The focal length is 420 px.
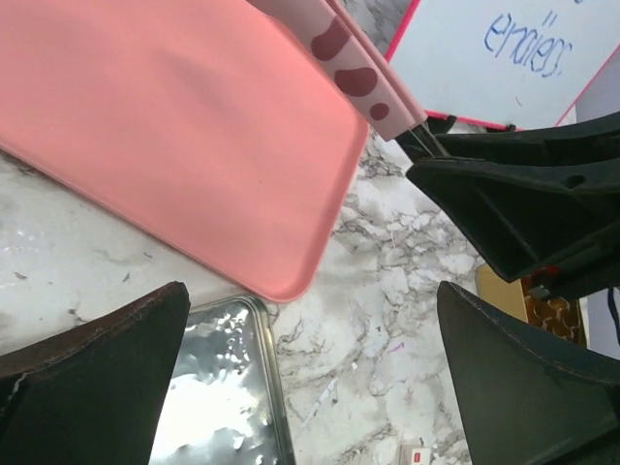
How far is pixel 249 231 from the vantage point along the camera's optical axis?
33.0 centimetres

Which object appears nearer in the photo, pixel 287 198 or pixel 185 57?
pixel 185 57

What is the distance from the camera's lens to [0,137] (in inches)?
9.41

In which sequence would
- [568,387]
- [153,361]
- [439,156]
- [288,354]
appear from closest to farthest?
[568,387]
[153,361]
[439,156]
[288,354]

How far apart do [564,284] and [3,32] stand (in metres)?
0.330

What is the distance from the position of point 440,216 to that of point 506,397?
426mm

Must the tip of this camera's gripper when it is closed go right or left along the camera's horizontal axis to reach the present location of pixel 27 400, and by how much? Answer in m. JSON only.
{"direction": "left", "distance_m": 0.048}

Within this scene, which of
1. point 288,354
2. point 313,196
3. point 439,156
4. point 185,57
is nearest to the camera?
point 439,156

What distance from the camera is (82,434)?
87 millimetres

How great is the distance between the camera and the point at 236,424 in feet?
1.003

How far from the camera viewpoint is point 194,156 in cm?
30.9

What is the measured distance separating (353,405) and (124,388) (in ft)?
1.027

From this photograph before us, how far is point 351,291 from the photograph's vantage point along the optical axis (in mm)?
394

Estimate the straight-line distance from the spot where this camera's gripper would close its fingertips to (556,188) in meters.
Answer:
0.114

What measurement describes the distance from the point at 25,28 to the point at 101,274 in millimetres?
150

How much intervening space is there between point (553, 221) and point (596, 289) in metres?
0.037

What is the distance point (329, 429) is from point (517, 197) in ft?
0.866

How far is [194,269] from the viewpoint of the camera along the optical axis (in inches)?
11.91

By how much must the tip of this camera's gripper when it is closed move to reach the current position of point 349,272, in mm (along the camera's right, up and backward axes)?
(37, -17, -245)

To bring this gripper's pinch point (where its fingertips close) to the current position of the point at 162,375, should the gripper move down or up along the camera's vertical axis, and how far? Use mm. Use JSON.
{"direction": "down", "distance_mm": 22}

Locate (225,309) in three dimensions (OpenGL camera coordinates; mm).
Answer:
(-62, -56, -310)

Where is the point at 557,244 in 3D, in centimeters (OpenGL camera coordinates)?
(11.5, -0.6, -18.8)

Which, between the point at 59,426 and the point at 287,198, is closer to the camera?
the point at 59,426

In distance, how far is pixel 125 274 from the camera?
27.4 cm

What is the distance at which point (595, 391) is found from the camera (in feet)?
0.195

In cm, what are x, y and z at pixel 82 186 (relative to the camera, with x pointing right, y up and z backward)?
(-13.8, 2.8, -26.1)

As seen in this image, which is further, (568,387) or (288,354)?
(288,354)
